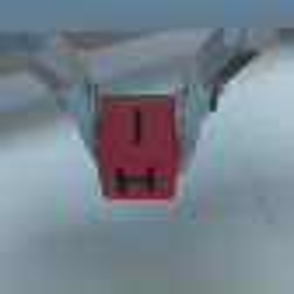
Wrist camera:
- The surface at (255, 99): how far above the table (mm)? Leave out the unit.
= 0
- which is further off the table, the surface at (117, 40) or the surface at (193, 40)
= surface at (117, 40)
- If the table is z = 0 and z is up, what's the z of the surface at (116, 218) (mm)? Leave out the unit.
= 0
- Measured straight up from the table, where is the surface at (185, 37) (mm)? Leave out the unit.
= 31
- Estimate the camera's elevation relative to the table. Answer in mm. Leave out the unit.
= 282
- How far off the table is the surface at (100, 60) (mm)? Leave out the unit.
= 35
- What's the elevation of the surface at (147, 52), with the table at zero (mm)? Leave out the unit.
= 27
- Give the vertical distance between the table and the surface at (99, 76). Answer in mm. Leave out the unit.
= 15
